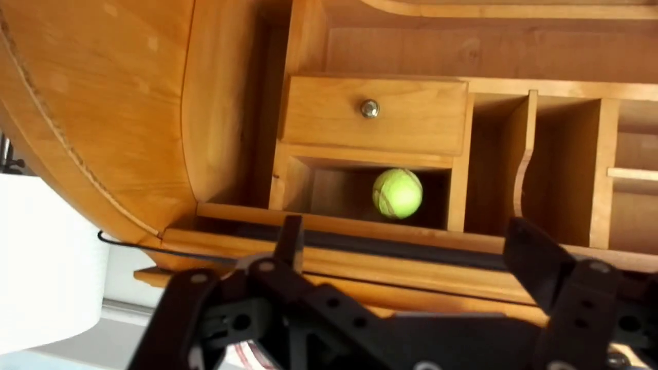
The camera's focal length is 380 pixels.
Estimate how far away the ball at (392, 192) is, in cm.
47.1
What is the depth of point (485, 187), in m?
0.544
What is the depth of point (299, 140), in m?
0.454
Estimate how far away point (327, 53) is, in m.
0.573
